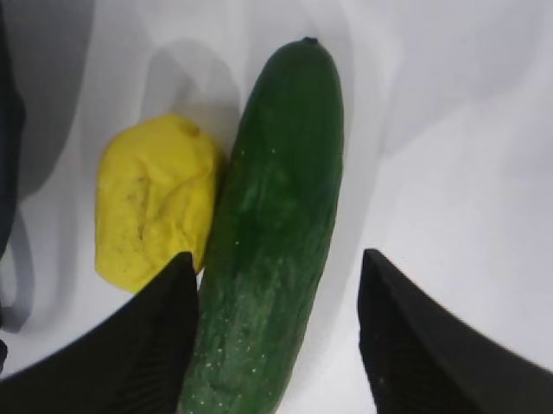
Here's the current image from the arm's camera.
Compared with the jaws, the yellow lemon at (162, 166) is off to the left.
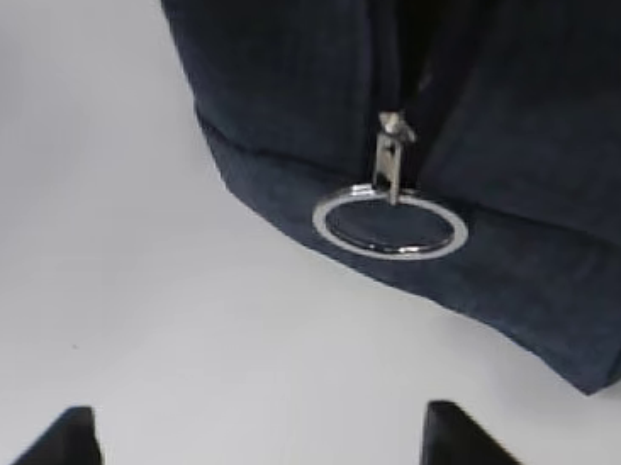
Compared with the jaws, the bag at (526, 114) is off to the right.
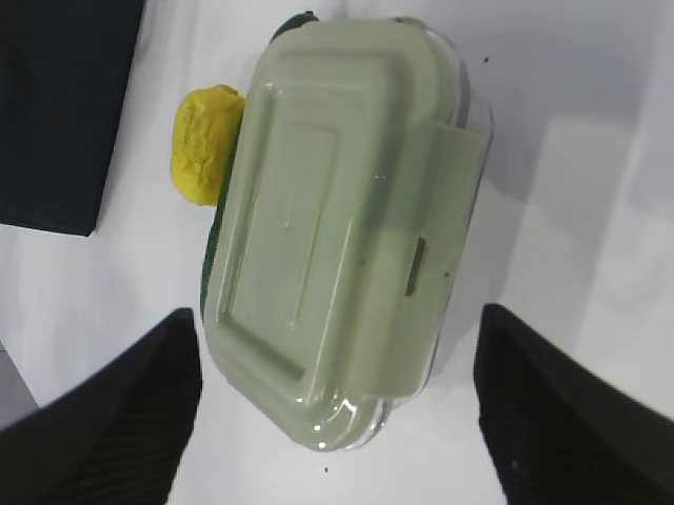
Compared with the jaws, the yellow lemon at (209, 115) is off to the left.
